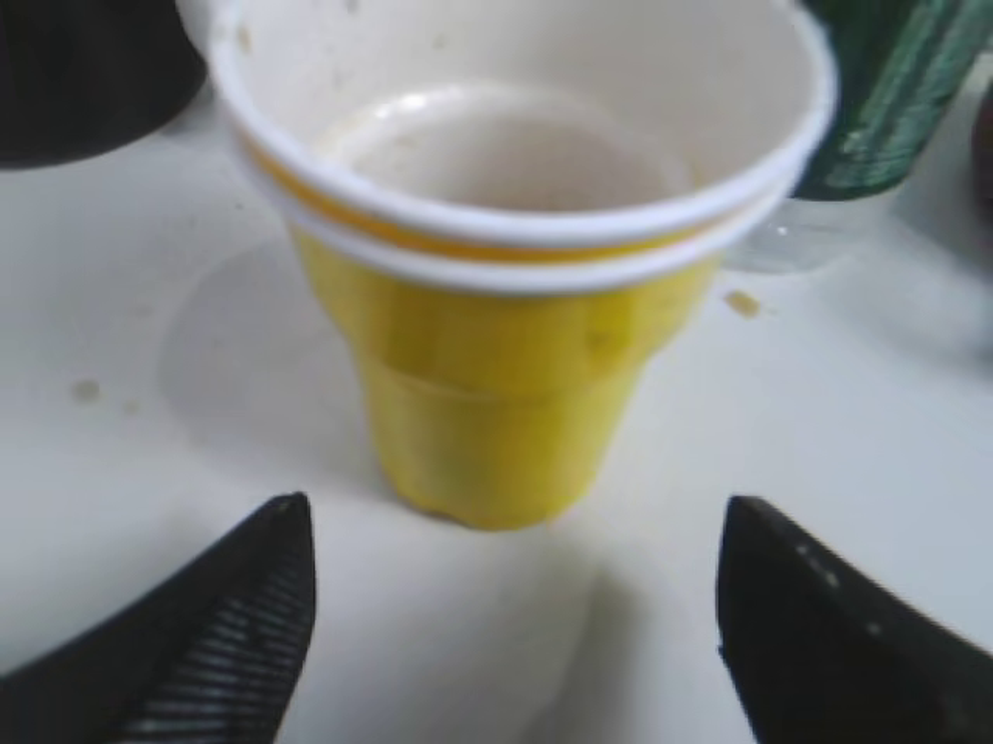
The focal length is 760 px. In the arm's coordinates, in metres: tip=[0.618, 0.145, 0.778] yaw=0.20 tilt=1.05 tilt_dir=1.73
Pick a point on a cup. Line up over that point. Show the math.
Cup: at (500, 419)
Where the gripper would land: (506, 607)
Offset right in the image ≈ -0.004 m
Offset up in the image ≈ 0.011 m
Image right, in the arm's axes = (cos(yaw), sin(yaw)) = (cos(0.20), sin(0.20)) = (0.980, 0.199)
Image up, in the arm's axes = (-sin(yaw), cos(yaw)) = (-0.199, 0.980)
Move = offset right * image right + offset up * image up = -0.004 * (0.980, 0.199) + 0.011 * (-0.199, 0.980) = (-0.006, 0.010) m
Goal = tip + move = (0.618, 0.145) + (-0.006, 0.010) = (0.612, 0.155) m
Length of the move = sqrt((-0.006)^2 + 0.010^2) = 0.012 m
Lined up to begin with (within 0.02 m)? 0.012 < 0.02, so yes
